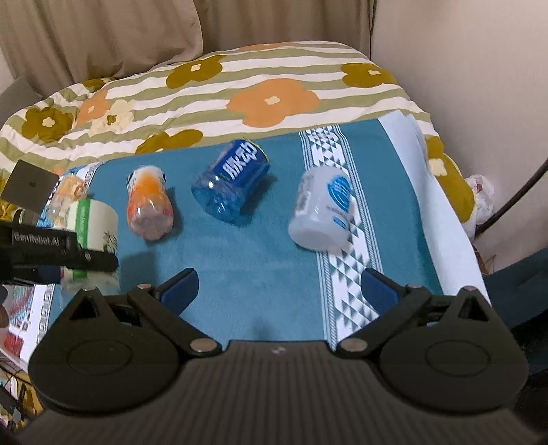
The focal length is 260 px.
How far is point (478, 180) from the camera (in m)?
0.597
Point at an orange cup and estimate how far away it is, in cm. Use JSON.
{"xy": [149, 202], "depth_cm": 26.6}
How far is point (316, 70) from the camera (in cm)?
87.5
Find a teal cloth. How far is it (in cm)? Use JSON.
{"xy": [260, 274], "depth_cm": 26.8}
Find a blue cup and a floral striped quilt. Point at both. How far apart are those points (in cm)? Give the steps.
Blue cup: at (231, 183), depth ≈ 27.2 cm
Floral striped quilt: at (240, 86), depth ≈ 83.8 cm
Gap across the image ≈ 42.7 cm
Depth gap = 83.8 - 27.2 = 56.6 cm
Distance = √(gap across the image² + depth gap²) = √(42.7² + 56.6²) = 70.9 cm
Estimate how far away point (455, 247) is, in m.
0.206
